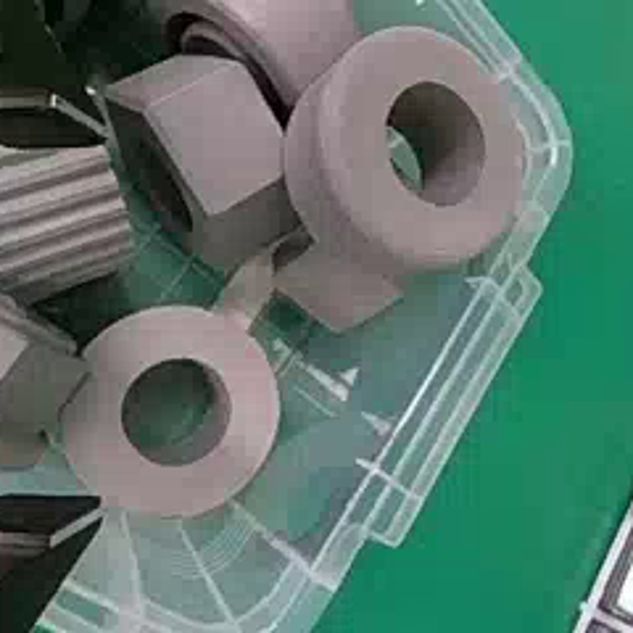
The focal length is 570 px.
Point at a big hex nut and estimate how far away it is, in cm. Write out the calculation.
Pixel: (199, 135)
Edges: (156, 65), (261, 246)
Size in pixels = √((261 − 156)² + (246 − 65)²) = 209 px
Real size ≈ 9.0 cm
Depth = focal length × real size / size in pixels = 570 × 9.0 / 209 = 24.5 cm
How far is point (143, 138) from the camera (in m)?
0.244
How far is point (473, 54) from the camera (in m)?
0.247
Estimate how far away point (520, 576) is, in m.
0.429
